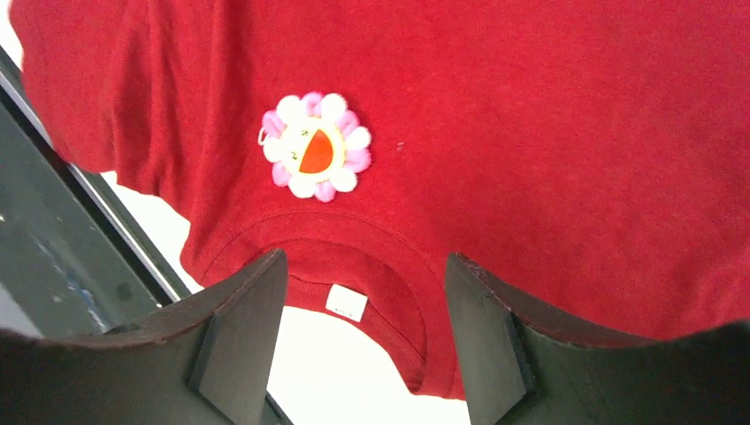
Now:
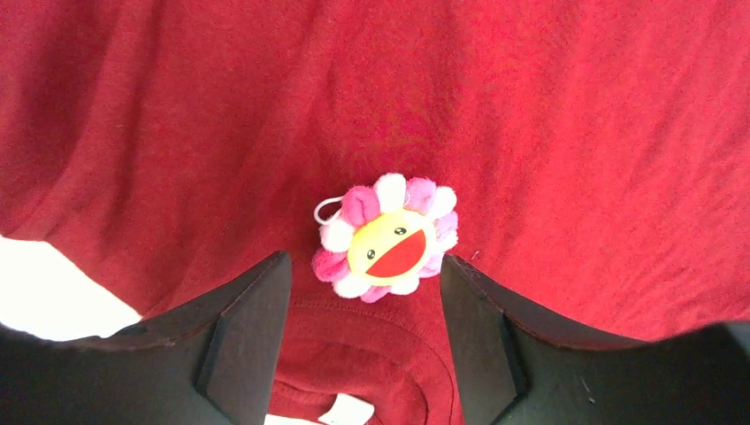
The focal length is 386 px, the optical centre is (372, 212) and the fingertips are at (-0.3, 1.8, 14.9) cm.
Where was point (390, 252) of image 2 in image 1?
[308, 151]
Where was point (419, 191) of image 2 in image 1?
[307, 102]
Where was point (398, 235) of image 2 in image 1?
[304, 136]
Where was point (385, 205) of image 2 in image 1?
[284, 118]
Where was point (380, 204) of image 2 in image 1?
[280, 118]
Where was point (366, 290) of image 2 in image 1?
[315, 189]
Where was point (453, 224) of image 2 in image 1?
[353, 121]
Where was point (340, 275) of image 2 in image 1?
[286, 179]
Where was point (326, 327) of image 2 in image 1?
[304, 227]
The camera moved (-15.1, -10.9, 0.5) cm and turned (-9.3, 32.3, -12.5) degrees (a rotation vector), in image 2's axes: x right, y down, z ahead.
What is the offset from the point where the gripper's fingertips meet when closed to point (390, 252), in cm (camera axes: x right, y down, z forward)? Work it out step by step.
In image 1: (308, 151)
Lens distortion: small
Corrected for the turn = (308, 151) rotated by (9.3, -32.3, 12.5) degrees = (50, 5)
Parallax in x = 50 − 390 = -340 px
Pixels from centre = 50 − 372 = -322 px
Depth = (focal length × move right − pixels from centre × move ahead) / parallax = (386 × (-15.1) − (-322) × 0.5) / (-340) = (-5828.6 − (-161)) / (-340) = -5667.6 / (-340) = 16.7 cm
Right of the camera = (x − centre x) × depth / focal length = (390 − 372) × 16.7 / 386 = 0.8 cm
Down from the camera = (y − centre y) × depth / focal length = (252 − 212) × 16.7 / 386 = 1.7 cm
From the fingertips = (right, down, depth) − fingertips = (0.8, 1.7, 16.7) − (-0.3, 1.8, 14.9) = (1.1, -0.1, 1.8) cm
Between the fingers? maybe
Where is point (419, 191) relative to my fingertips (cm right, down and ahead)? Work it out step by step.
In image 1: (307, 102)
Lens distortion: small
Corrected for the turn = (307, 102) rotated by (9.3, -32.3, 12.5) degrees = (60, -65)
Parallax in x = 60 − 419 = -359 px
Pixels from centre = 60 − 372 = -312 px
Depth = (focal length × move right − pixels from centre × move ahead) / parallax = (386 × (-15.1) − (-312) × 0.5) / (-359) = (-5828.6 − (-156)) / (-359) = -5672.6 / (-359) = 15.8 cm
Right of the camera = (x − centre x) × depth / focal length = (419 − 372) × 15.8 / 386 = 1.9 cm
Down from the camera = (y − centre y) × depth / focal length = (191 − 212) × 15.8 / 386 = -0.9 cm
From the fingertips = (right, down, depth) − fingertips = (1.9, -0.9, 15.8) − (-0.3, 1.8, 14.9) = (2.2, -2.7, 0.9) cm
Between the fingers? no
